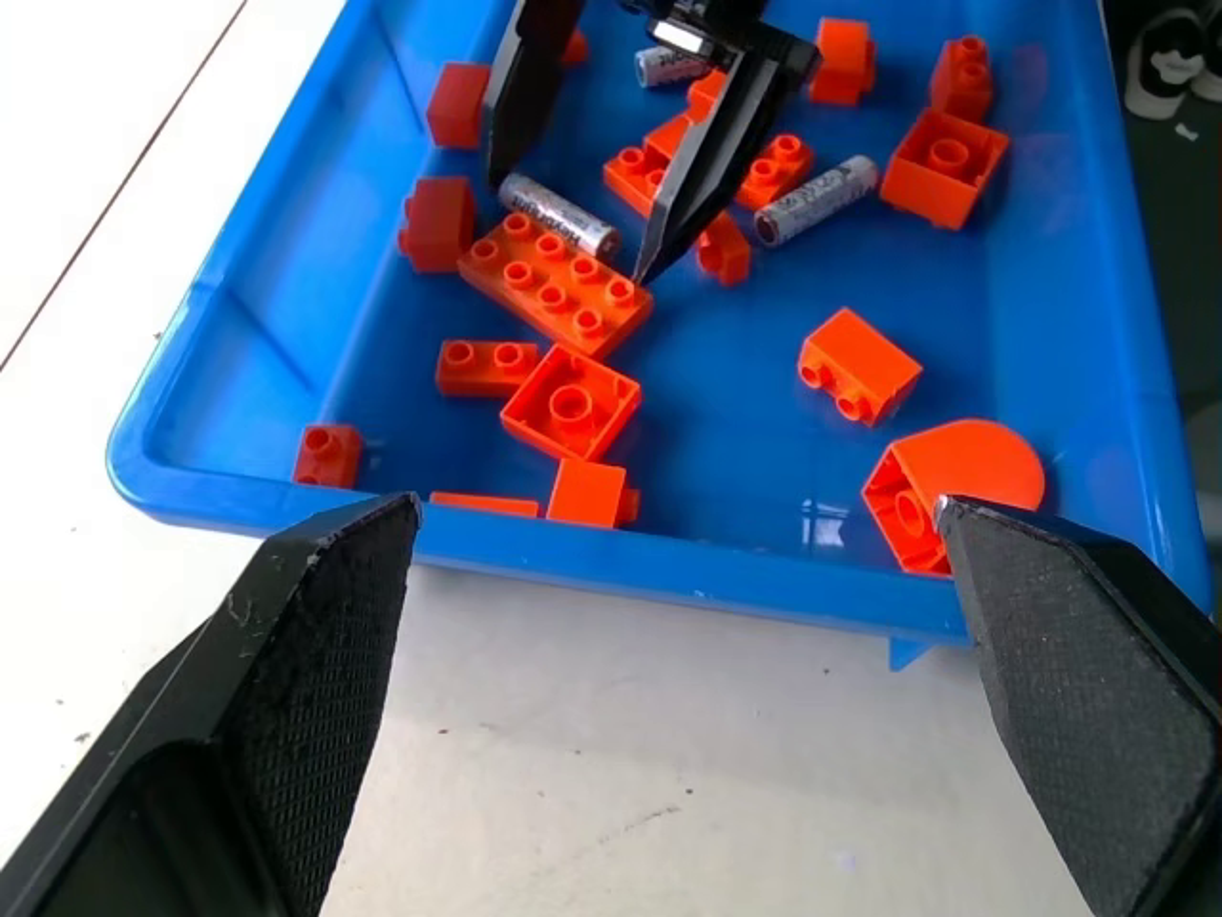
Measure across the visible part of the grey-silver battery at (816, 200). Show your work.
True size ~ 4.5 cm
Edge pixels: (758, 234), (875, 166)
Size in the image = sqrt((875 - 758)**2 + (234 - 166)**2) = 135 px
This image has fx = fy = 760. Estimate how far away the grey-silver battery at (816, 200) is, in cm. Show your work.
Depth = focal length * true size / size in the image = 760 * 4.5 / 135 = 25.3 cm
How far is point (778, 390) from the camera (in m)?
0.222
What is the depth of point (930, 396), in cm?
21.9
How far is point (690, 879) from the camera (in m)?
0.167
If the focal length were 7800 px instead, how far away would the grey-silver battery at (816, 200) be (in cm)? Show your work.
Depth = focal length * true size / size in the image = 7800 * 4.5 / 135 = 260.0 cm
